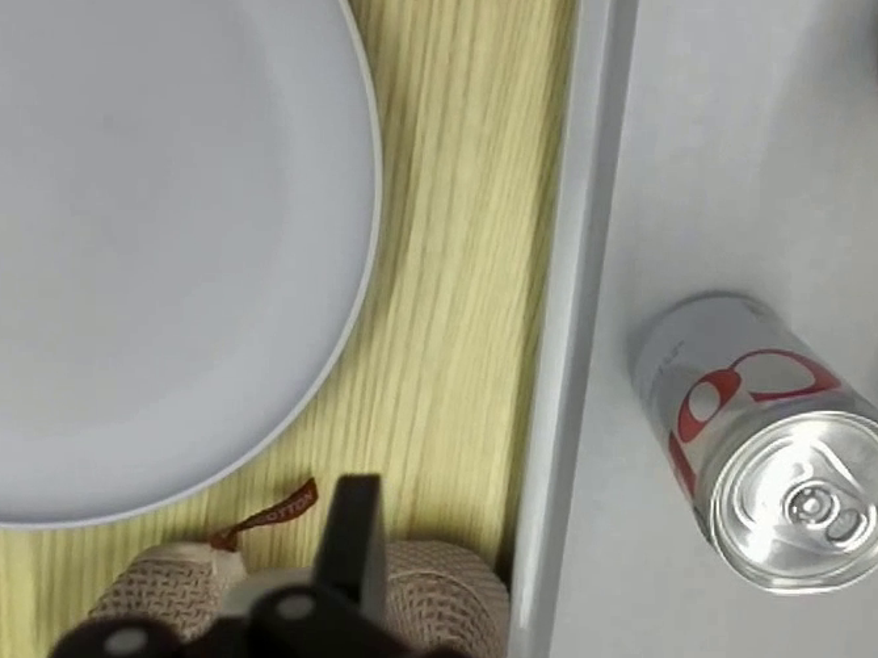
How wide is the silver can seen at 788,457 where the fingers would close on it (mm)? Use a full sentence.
The silver can seen at 788,457 is approximately 50 millimeters in width.
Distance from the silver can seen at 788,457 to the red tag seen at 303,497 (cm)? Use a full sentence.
As the crow flies, the red tag seen at 303,497 to the silver can seen at 788,457 is 18.5 centimeters.
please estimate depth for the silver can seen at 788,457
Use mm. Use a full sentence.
The range from the camera to the silver can seen at 788,457 is 243 millimeters.
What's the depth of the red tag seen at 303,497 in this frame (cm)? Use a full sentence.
From the lens, the red tag seen at 303,497 is about 36.0 centimeters away.
